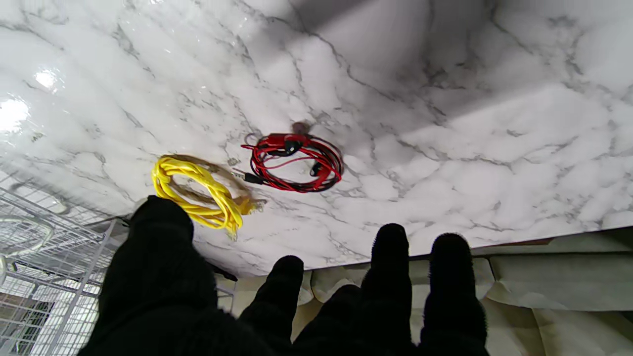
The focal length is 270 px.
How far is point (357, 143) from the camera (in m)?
0.218
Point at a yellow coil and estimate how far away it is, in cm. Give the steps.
Position in the image: (165, 168)
Edges: (156, 165), (242, 224)
Size in the image = √((242 - 156)² + (224 - 165)²) = 104 px
Real size ≈ 9.5 cm
Depth = focal length × real size / size in the image = 270 × 9.5 / 104 = 24.7 cm
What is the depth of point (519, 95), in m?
0.176
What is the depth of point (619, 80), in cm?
16.3
